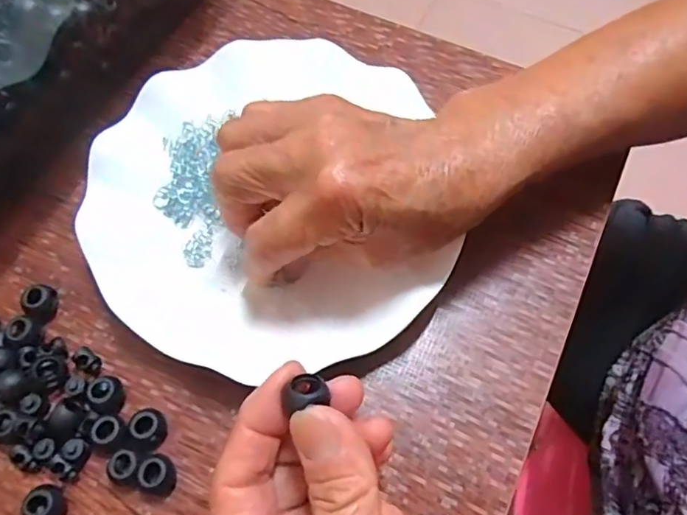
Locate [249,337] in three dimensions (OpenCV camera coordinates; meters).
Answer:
(-0.042, 0.036, 0.250)

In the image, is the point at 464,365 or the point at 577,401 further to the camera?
the point at 464,365

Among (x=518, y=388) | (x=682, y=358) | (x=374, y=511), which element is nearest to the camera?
(x=374, y=511)

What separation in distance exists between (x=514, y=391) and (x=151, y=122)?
880 millimetres

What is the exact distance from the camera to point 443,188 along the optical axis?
218 mm

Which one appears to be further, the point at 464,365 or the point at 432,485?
the point at 464,365

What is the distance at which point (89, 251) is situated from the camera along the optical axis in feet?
0.86

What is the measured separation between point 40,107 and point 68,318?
107mm

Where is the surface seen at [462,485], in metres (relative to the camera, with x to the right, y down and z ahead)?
(0.051, 0.097, 0.238)

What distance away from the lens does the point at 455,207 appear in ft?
0.73

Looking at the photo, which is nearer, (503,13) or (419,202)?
(419,202)

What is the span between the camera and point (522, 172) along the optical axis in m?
0.23

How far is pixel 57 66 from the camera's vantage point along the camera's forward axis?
281mm

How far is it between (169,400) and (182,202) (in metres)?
0.10

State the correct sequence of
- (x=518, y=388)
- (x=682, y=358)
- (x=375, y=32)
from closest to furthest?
(x=682, y=358) → (x=375, y=32) → (x=518, y=388)

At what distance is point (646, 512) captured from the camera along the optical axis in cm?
27.1

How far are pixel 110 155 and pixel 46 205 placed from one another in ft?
0.15

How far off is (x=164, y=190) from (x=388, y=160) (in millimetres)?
133

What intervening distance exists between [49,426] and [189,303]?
0.251ft

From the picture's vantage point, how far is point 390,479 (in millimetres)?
239

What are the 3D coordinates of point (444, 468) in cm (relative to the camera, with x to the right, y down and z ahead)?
(4.3, 9.1, 24.1)

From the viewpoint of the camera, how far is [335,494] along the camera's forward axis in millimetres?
166

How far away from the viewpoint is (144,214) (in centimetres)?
28.2
